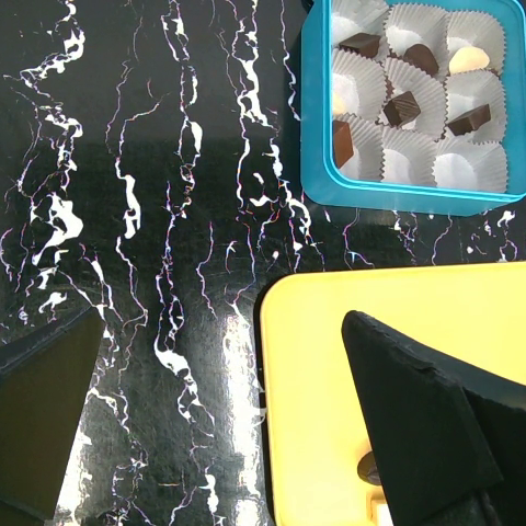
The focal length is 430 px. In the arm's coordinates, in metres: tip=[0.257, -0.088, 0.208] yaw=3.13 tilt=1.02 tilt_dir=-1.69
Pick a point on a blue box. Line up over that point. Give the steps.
Blue box: pixel (324, 183)
Spot straight below the gripper: (181, 326)
Gap right in the picture ≈ 0.108 m
Gap up in the picture ≈ 0.113 m
Picture right, in the arm's axes = (cos(yaw), sin(yaw)) = (cos(3.13), sin(3.13)) = (-1.000, 0.012)
Picture up, in the arm's axes = (-sin(yaw), cos(yaw)) = (-0.012, -1.000)
Move = gap right · picture right + gap up · picture up = 0.108 · (-1.000, 0.012) + 0.113 · (-0.012, -1.000) = (-0.109, -0.112) m
New position = tip + move = (0.257, -0.088) + (-0.109, -0.112) = (0.148, -0.200) m
Distance to move = √((-0.109)² + (-0.112)²) = 0.156 m
Lined up to begin with (within 0.02 m)? 0.156 ≥ 0.02, so no
